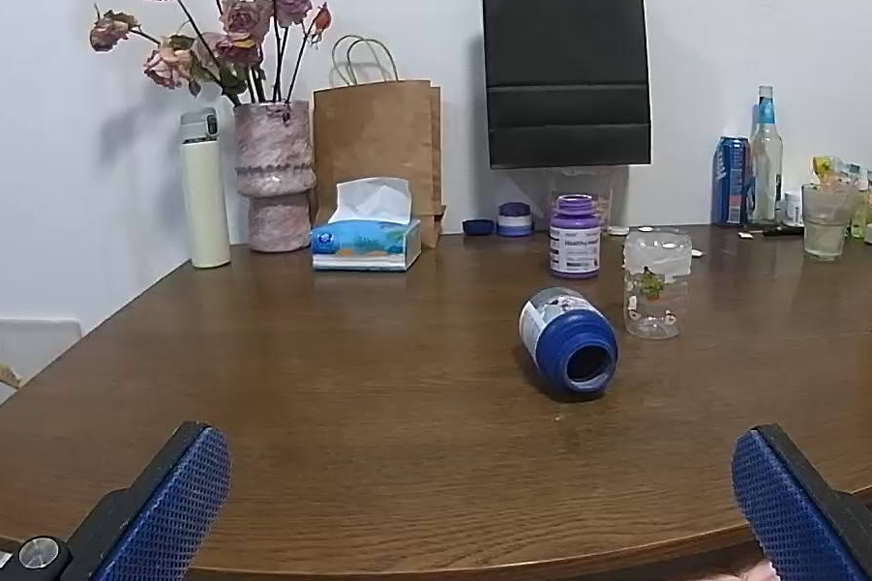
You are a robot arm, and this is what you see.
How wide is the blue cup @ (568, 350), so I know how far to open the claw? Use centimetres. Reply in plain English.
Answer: The span of the blue cup @ (568, 350) from edge to edge is 6.7 centimetres.
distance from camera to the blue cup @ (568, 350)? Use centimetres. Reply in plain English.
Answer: The camera is separated from the blue cup @ (568, 350) by 41.2 centimetres.
